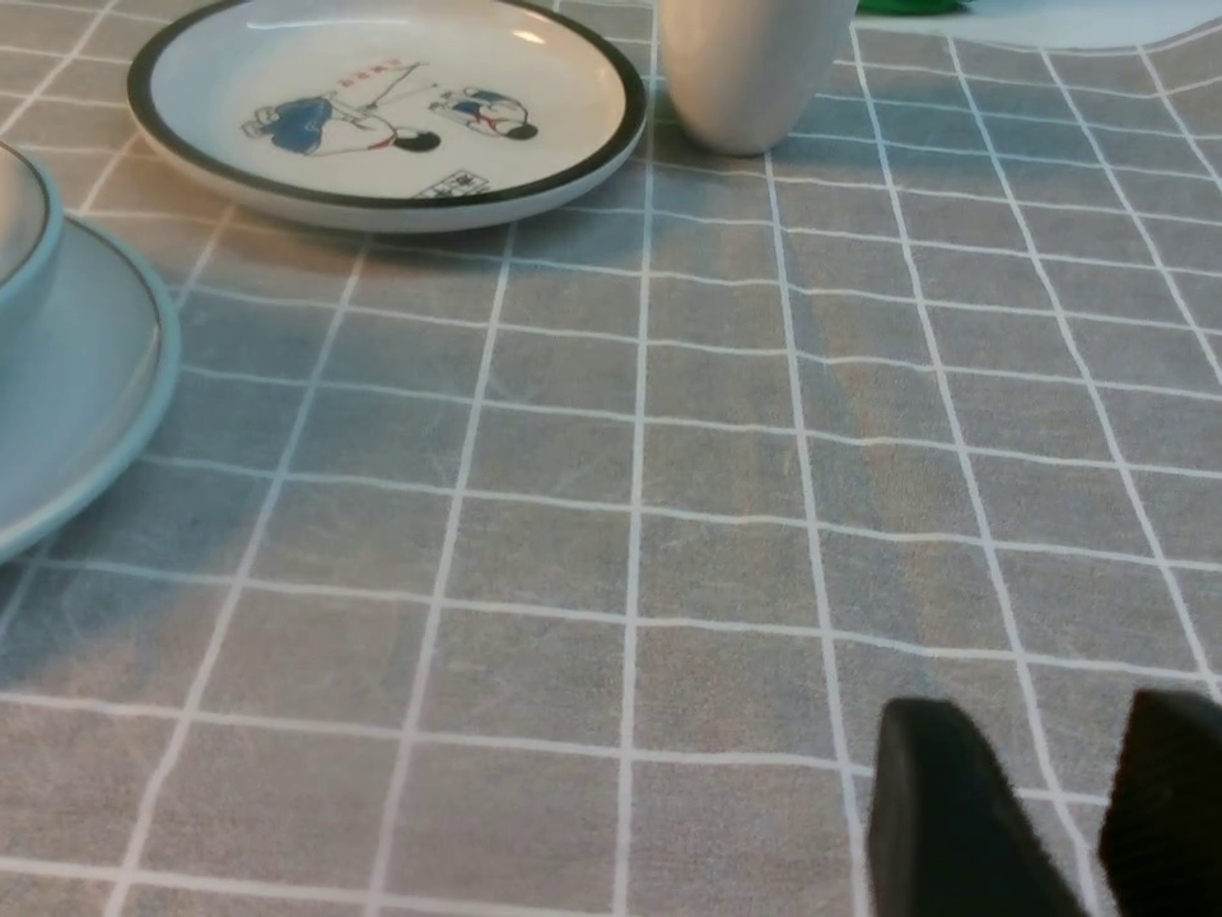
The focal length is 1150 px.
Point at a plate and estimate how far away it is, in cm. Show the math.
Position in the image: (379, 116)
Opposite edges: (134, 116), (644, 116)
Size in pixels = 644 - 134 = 510 px
True size ≈ 17.5 cm
Distance from the camera = focal length · true size / size in pixels = 1150 · 17.5 / 510 = 39.5 cm
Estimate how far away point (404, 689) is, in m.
0.260
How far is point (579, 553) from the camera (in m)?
0.296
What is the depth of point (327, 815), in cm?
23.6
